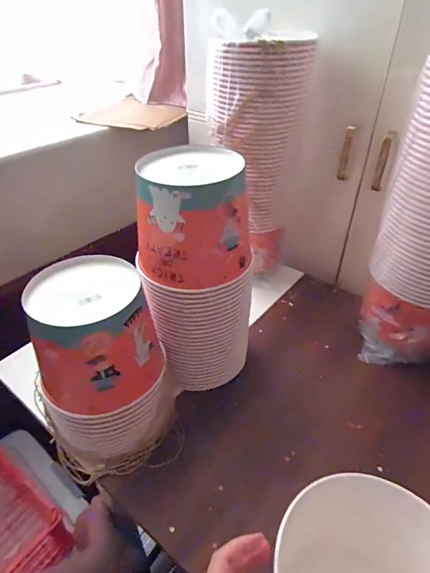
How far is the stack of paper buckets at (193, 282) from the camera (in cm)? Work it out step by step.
Opposite edges: (190, 144), (194, 390)
Physical size: about 36.0 cm
Size in pixels = sqrt((194 - 190)^2 + (390 - 144)^2) = 246 px
Focal length: about 380 px
Distance = focal length * physical size / size in pixels = 380 * 36.0 / 246 = 55.6 cm
